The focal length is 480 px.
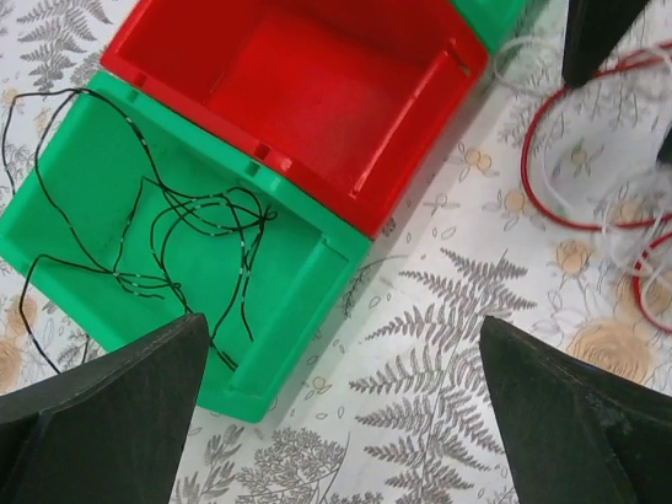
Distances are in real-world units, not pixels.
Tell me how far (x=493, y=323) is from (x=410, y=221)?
0.509 feet

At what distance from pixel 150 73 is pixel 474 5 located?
0.619 feet

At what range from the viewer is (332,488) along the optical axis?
27.2 cm

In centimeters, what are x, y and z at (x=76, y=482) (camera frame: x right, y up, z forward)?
(-4.3, -3.9, 7.9)

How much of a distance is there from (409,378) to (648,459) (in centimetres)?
21.0

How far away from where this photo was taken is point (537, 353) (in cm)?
10.8

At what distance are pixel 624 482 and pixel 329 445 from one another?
0.225 m

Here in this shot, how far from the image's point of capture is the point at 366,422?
10.77 inches

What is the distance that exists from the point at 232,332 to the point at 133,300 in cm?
6.2

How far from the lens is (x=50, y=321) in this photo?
35.2cm

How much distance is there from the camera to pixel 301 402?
0.287 m

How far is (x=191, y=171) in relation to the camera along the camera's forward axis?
330mm

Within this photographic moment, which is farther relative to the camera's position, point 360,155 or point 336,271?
point 360,155

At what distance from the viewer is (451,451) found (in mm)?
258

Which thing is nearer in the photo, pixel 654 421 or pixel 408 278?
pixel 654 421

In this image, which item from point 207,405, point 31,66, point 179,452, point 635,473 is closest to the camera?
point 635,473

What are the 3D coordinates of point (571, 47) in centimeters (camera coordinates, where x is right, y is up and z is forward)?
(9.0, 7.8, 18.3)

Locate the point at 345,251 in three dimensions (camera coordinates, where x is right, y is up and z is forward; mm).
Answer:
(5, 0, 257)

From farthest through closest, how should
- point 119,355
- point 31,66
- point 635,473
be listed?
1. point 31,66
2. point 119,355
3. point 635,473

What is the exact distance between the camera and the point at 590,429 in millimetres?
82

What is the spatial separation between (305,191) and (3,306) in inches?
11.02

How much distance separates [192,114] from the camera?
0.252m
